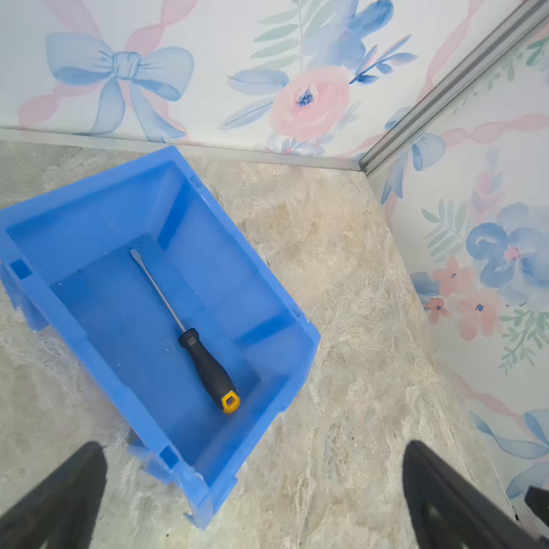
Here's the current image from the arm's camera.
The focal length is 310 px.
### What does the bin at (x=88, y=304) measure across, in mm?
145 mm

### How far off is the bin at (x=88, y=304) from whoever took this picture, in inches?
10.8 in

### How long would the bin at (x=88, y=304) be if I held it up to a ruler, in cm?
23.2 cm

